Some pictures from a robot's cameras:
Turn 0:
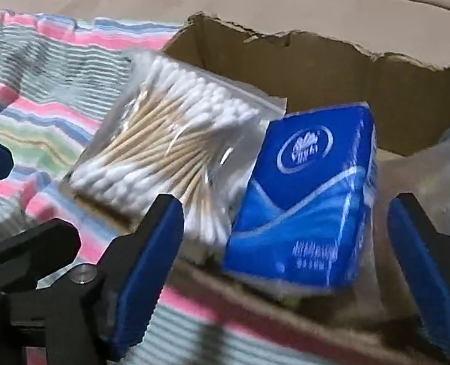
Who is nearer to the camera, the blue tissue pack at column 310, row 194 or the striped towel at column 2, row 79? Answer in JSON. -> {"result": "blue tissue pack"}
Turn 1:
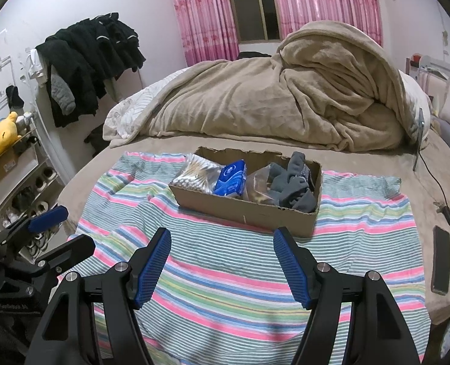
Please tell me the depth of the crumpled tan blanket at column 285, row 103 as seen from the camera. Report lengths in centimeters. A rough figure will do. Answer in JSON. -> {"result_cm": 49}
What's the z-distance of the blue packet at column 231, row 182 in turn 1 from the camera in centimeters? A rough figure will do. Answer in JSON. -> {"result_cm": 30}
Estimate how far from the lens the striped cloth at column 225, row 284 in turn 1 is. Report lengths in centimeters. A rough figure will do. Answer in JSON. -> {"result_cm": 25}
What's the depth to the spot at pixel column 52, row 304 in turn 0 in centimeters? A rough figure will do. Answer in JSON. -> {"result_cm": 8}
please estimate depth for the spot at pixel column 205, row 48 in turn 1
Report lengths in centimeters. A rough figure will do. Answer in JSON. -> {"result_cm": 235}
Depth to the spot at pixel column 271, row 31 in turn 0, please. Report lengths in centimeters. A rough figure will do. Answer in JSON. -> {"result_cm": 32}
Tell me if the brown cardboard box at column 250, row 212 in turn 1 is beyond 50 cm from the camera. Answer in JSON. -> {"result": false}
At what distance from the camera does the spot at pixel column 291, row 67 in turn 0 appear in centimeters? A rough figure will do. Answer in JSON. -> {"result_cm": 20}
